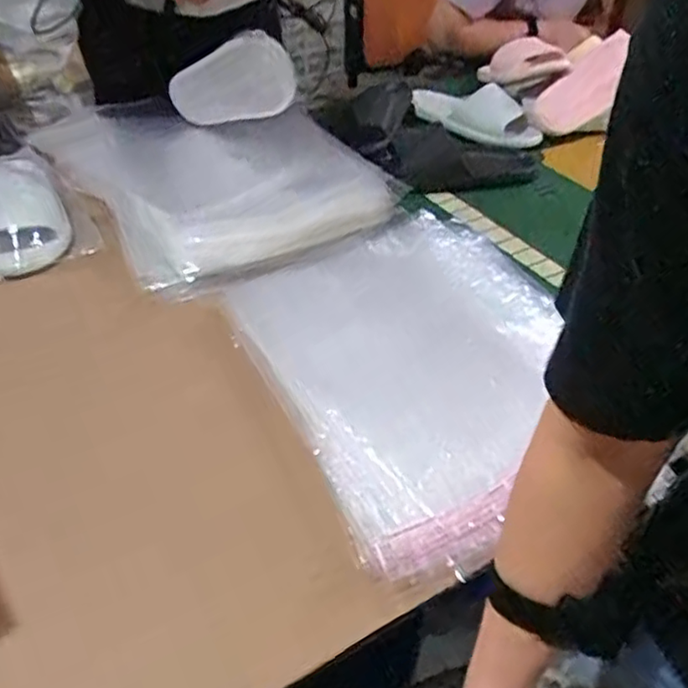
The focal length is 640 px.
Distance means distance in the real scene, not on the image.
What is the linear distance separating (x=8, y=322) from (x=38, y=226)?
0.161m

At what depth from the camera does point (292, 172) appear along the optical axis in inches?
39.98

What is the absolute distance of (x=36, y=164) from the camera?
97.7 centimetres

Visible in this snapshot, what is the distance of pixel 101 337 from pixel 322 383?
0.281 metres

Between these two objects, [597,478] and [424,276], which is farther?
[424,276]

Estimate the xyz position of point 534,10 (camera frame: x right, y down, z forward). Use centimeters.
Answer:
(42.9, -75.2, 144.7)

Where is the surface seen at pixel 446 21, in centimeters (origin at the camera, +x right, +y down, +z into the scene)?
(25.2, -79.5, 158.2)

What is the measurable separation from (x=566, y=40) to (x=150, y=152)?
1023mm

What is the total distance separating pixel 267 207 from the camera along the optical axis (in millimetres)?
919

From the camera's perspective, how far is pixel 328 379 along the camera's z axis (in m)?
0.730

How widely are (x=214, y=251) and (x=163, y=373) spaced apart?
0.559 feet

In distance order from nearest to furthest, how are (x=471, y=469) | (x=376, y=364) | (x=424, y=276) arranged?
(x=471, y=469)
(x=376, y=364)
(x=424, y=276)

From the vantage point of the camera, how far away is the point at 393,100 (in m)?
1.191

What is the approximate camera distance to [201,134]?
1.144 metres

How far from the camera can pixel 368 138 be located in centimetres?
108.6

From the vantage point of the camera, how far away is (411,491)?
568mm

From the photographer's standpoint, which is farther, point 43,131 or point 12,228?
point 43,131

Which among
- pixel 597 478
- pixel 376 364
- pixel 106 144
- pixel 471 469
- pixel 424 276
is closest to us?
pixel 597 478

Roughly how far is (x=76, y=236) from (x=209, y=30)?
665 mm

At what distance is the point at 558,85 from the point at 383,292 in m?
0.654

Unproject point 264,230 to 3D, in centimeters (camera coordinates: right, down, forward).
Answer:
(-10.8, -15.4, 87.6)

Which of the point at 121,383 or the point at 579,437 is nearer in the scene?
the point at 579,437

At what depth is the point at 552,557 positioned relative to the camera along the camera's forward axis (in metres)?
0.390
